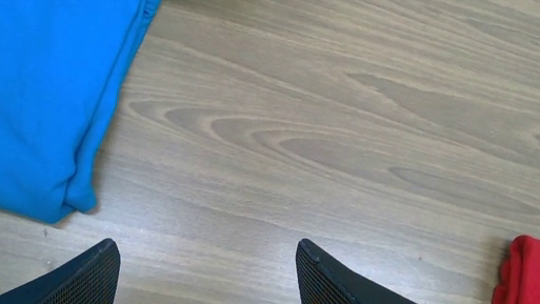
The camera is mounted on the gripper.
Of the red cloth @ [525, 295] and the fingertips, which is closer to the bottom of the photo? The red cloth @ [525, 295] is nearer the bottom of the photo than the fingertips.
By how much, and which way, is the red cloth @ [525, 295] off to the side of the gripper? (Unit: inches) Around 9.6 in right.
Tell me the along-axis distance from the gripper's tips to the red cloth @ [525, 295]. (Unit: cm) 6.4 cm in the pointing direction.
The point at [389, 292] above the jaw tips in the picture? No.
